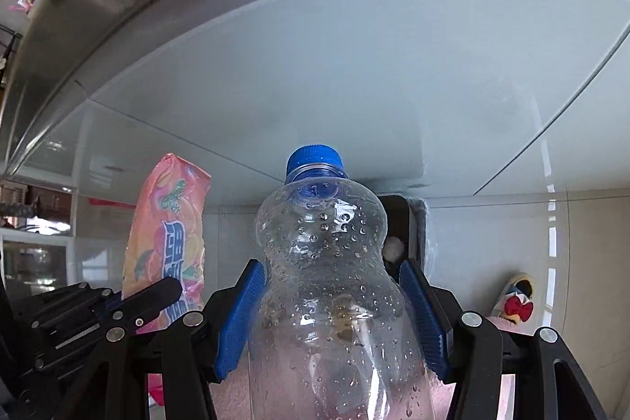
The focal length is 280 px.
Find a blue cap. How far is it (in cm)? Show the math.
Location: (308, 154)
Endpoints: (288, 160), (341, 159)
Size in the image = √((341 − 288)² + (160 − 159)²) = 53 px
Real size ≈ 2.8 cm
Distance from the camera = focal length × real size ÷ size in the image = 280 × 2.8 ÷ 53 = 14.8 cm
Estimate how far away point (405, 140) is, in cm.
27.9
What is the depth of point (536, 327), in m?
0.587
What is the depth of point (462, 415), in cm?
4.1
